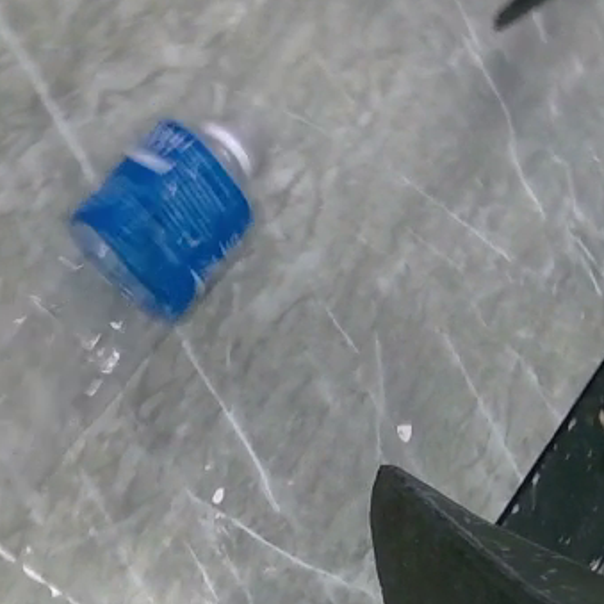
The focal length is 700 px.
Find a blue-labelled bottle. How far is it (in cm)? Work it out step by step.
Pixel: (166, 216)
Edge pixels: (125, 157), (230, 250)
Span in the image = √((230 - 125)² + (250 - 157)²) = 140 px
Physical span ≈ 6.1 cm
Depth = focal length × physical span / span in the image = 700 × 6.1 / 140 = 30.5 cm
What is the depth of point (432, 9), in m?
0.389
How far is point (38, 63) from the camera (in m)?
0.349
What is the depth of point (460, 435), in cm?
38.1
